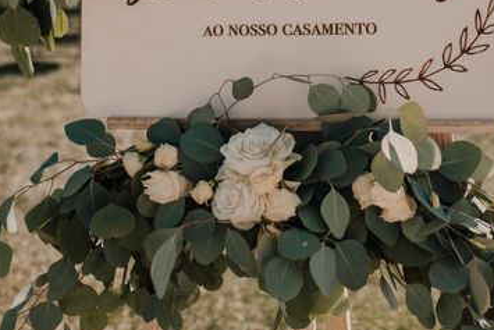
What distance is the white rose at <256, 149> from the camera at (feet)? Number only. 4.7
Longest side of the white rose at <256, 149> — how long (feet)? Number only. 0.3
